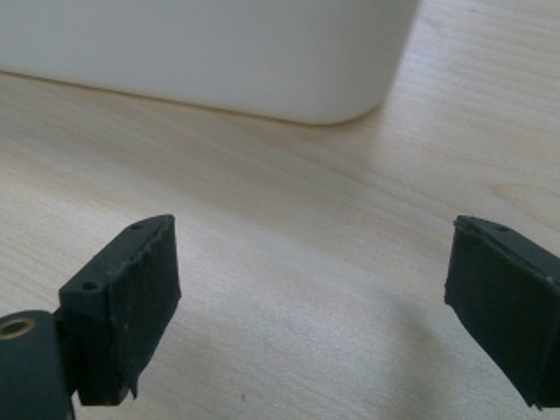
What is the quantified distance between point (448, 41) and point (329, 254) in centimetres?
13.6

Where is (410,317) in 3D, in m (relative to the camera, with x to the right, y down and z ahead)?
(0.040, 0.033, 0.116)

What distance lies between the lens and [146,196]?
0.142 metres

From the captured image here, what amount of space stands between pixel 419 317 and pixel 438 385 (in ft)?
0.064

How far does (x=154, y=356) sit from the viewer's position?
0.111 m

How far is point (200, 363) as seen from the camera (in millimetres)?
110

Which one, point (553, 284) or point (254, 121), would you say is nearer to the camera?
point (553, 284)

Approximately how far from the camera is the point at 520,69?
0.179m

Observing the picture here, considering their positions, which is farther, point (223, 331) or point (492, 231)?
point (223, 331)

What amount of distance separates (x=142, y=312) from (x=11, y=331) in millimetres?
22

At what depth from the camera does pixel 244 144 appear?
155 mm

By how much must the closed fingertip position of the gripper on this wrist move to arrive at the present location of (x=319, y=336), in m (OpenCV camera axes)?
(0.004, 0.029, 0.001)

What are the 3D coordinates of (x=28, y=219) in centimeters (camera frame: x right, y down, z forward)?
(-9.2, 0.4, 13.7)

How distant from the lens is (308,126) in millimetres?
160

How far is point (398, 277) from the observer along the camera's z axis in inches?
4.85

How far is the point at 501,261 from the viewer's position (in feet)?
0.257

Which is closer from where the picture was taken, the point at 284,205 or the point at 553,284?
the point at 553,284

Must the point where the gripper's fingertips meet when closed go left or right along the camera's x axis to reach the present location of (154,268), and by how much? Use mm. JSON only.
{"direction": "left", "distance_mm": 35}

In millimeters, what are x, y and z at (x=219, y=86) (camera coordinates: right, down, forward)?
(-26, -52, 160)

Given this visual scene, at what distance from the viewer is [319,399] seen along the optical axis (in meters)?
0.104

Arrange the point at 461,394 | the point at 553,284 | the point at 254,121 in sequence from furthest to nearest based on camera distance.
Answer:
the point at 254,121, the point at 461,394, the point at 553,284

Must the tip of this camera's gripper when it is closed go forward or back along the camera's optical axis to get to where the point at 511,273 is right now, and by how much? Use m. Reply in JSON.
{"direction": "back", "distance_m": 0.037}

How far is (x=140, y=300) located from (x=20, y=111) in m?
0.141

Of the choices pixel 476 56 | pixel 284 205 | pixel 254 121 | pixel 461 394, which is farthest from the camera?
pixel 476 56

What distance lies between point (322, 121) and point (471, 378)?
106 millimetres

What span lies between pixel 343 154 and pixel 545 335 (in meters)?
0.097

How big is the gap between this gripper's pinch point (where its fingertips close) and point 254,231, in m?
0.027
